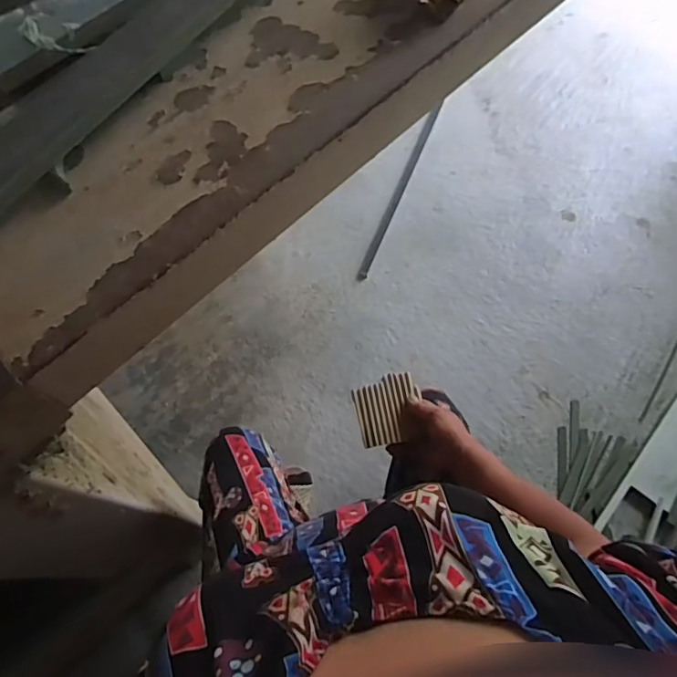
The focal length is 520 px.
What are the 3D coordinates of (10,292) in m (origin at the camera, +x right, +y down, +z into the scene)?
(-0.251, -0.035, 0.397)

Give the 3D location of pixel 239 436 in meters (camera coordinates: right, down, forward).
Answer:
(-0.147, 0.145, 0.768)

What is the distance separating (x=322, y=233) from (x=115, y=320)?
1107 millimetres

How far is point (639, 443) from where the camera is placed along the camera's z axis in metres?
1.20

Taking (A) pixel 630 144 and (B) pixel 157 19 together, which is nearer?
(B) pixel 157 19

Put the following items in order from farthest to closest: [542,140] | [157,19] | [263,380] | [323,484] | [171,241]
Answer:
[542,140], [263,380], [323,484], [157,19], [171,241]

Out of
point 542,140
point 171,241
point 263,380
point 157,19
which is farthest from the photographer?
point 542,140

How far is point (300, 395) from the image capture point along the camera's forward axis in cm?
126.3

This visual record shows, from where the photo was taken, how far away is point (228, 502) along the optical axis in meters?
0.68

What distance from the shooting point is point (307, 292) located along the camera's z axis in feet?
4.52

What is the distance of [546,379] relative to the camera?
1269mm

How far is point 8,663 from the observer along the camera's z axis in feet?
2.76

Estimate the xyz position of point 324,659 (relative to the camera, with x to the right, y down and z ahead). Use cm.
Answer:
(-0.7, 16.4, 26.5)

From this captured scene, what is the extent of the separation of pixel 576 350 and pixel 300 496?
2.502 feet

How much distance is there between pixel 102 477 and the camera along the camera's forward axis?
0.67 meters

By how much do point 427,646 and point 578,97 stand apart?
1808 millimetres

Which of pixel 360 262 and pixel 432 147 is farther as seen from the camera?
pixel 432 147

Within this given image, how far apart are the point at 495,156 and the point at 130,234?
141.6 centimetres

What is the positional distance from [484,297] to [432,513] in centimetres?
109.2

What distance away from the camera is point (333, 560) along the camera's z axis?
330mm

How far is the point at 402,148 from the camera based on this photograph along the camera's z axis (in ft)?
5.19

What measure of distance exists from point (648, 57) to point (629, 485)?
4.790 ft

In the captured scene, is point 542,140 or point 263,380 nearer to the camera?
point 263,380
